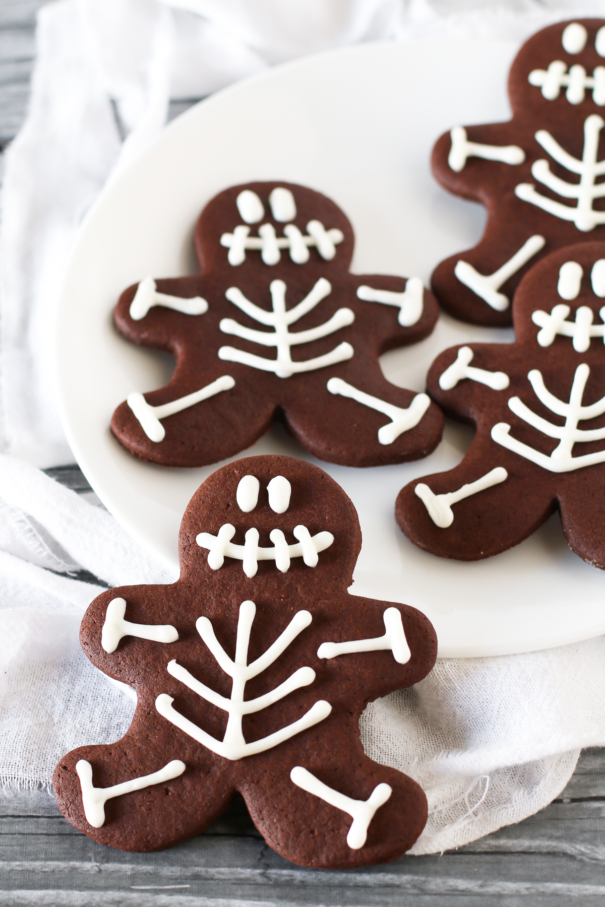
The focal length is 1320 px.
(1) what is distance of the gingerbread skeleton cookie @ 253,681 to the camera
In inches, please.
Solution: 12.2 inches
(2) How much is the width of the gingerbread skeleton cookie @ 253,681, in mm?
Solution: 90 millimetres
